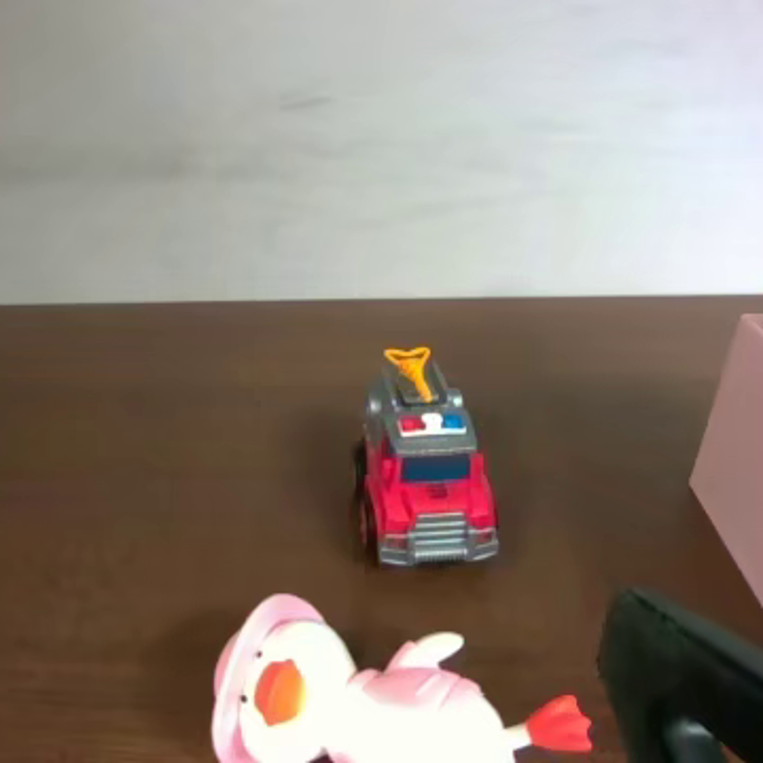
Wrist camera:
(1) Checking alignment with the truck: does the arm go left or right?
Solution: right
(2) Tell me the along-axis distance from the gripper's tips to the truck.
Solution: 20.0 centimetres
